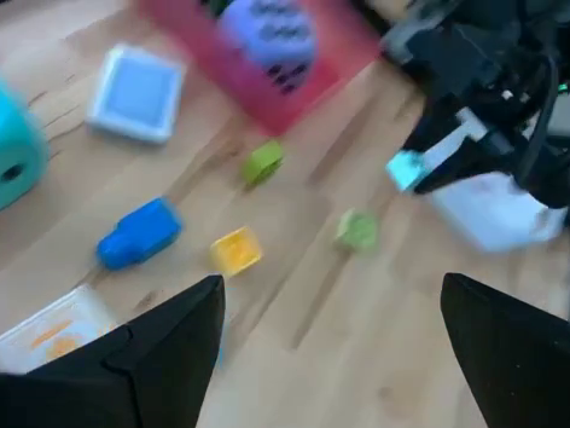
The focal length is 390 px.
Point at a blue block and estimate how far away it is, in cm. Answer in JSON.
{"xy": [147, 230], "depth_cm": 30.0}
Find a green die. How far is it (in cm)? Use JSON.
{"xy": [263, 162], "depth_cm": 37.3}
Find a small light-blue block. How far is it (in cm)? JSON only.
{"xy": [406, 168], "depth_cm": 35.6}
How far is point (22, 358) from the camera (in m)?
0.24
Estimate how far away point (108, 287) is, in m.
0.30
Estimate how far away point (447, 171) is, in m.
0.33
